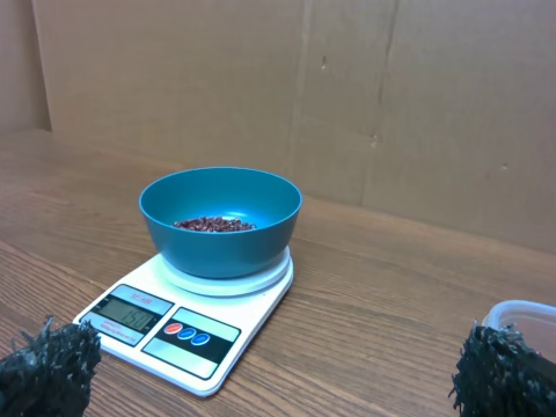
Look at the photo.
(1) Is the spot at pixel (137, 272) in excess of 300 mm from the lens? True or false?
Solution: true
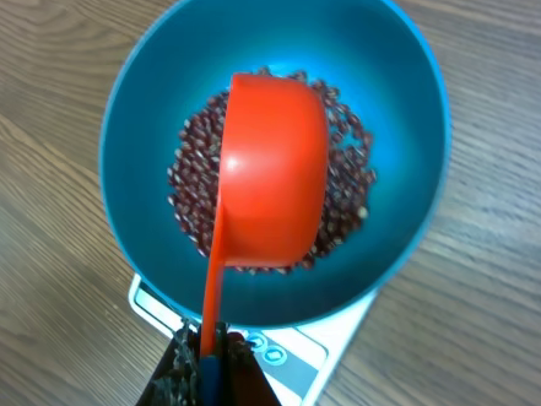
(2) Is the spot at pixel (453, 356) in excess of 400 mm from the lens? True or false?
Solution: false
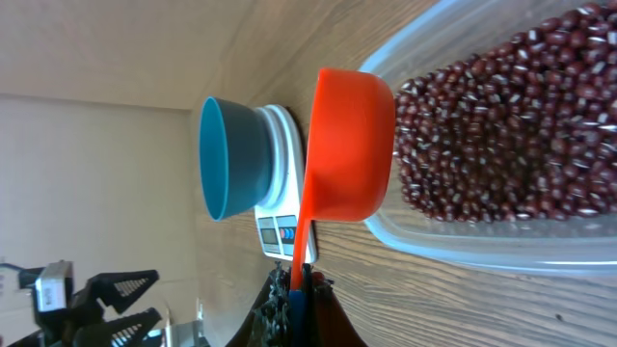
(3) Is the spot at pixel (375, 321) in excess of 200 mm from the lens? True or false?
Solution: true
